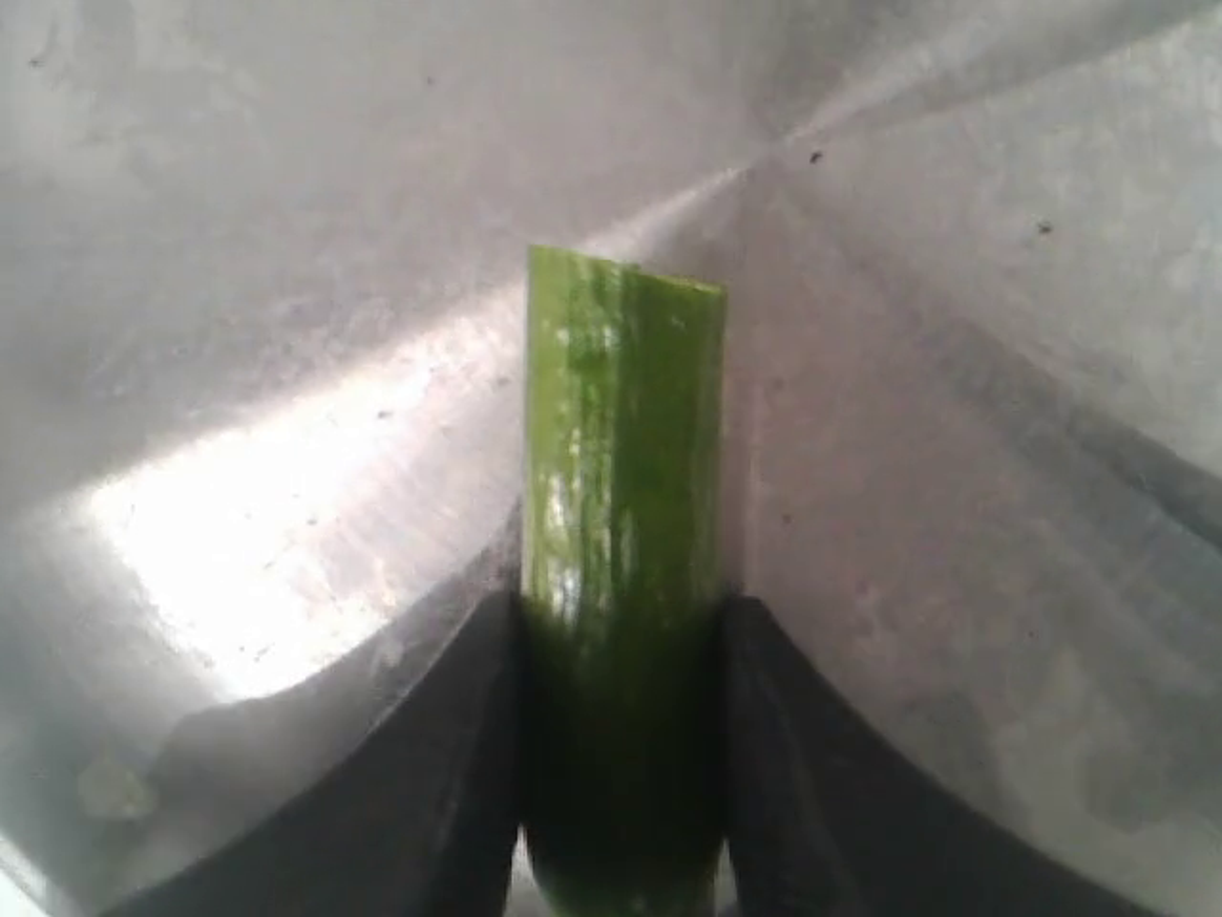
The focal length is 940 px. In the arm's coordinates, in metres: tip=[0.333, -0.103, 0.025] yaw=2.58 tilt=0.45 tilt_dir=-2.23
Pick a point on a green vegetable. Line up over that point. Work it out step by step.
Green vegetable: at (625, 440)
Where the gripper would land: (621, 667)
Offset right in the image ≈ -0.001 m
Offset up in the image ≈ 0.028 m
Image right, in the arm's axes = (cos(yaw), sin(yaw)) = (cos(2.58), sin(2.58)) = (-0.846, 0.533)
Image up, in the arm's axes = (-sin(yaw), cos(yaw)) = (-0.533, -0.846)
Move = offset right × image right + offset up × image up = -0.001 × (-0.846, 0.533) + 0.028 × (-0.533, -0.846) = (-0.014, -0.024) m
Goal = tip + move = (0.333, -0.103) + (-0.014, -0.024) = (0.319, -0.127) m
Distance to move = √((-0.014)² + (-0.024)²) = 0.028 m
Already lined up (within 0.02 m)? 0.028 ≥ 0.02, so no
